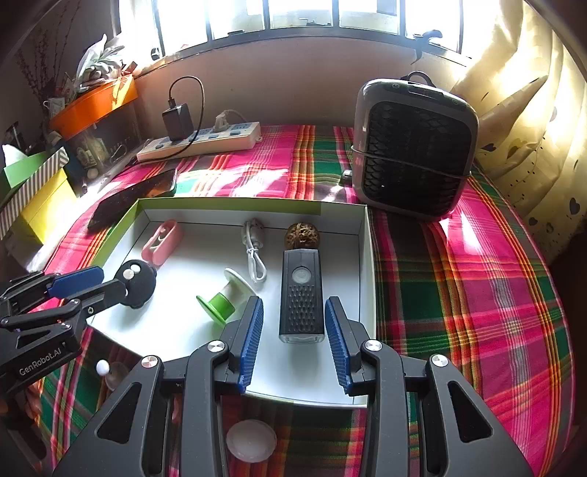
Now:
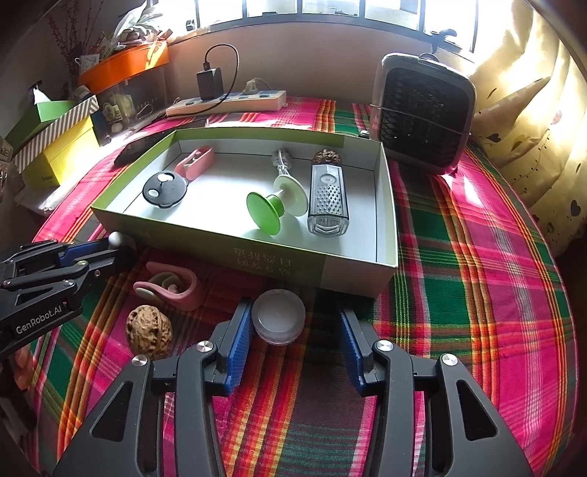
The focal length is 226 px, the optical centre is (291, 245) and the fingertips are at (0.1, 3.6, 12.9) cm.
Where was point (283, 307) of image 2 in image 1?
[255, 438]
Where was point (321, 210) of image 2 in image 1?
[293, 328]
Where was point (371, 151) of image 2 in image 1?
[353, 216]
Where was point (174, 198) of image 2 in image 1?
[144, 296]
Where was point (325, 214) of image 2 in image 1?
[297, 333]
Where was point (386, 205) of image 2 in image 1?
[368, 294]
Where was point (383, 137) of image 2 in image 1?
[368, 188]
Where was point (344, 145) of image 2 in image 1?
[321, 211]
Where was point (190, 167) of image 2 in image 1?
[157, 250]
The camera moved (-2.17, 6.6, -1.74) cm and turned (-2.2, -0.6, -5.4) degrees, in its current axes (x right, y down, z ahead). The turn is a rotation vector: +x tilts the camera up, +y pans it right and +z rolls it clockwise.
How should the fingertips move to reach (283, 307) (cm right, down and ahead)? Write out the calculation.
In image 1: (255, 438)
Lens distortion: too large to triangulate
Depth ≈ 11.1 cm
Right of the camera = (x - centre x) * depth / focal length = (283 - 291) * 11.1 / 226 = -0.4 cm
Down from the camera = (y - centre y) * depth / focal length = (307 - 245) * 11.1 / 226 = 3.0 cm
From the fingertips = (right, down, depth) - fingertips = (-0.4, 3.0, 11.1) - (0.1, 3.6, 12.9) = (-0.5, -0.6, -1.8) cm
Is that point where the fingertips would close? yes
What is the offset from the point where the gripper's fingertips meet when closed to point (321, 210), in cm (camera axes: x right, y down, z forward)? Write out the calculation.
In image 1: (293, 328)
Lens distortion: small
With the camera's turn undone = (293, 328) rotated by (2.2, 0.6, 5.4) degrees = (288, 318)
Parallax in y = 318 - 210 = 108 px
Pixels from centre = 318 - 245 = 73 px
Depth = (focal length * move down - pixels from centre * move ahead) / parallax = (226 * 6.6 - 73 * (-1.74)) / 108 = (1491.6 - (-127.02)) / 108 = 1618.62 / 108 = 15.0 cm
Right of the camera = (x - centre x) * depth / focal length = (321 - 291) * 15.0 / 226 = 2.0 cm
Down from the camera = (y - centre y) * depth / focal length = (210 - 245) * 15.0 / 226 = -2.3 cm
From the fingertips = (right, down, depth) - fingertips = (2.0, -2.3, 15.0) - (0.1, 3.6, 12.9) = (1.9, -5.9, 2.1) cm
Is that point where the fingertips would close? no
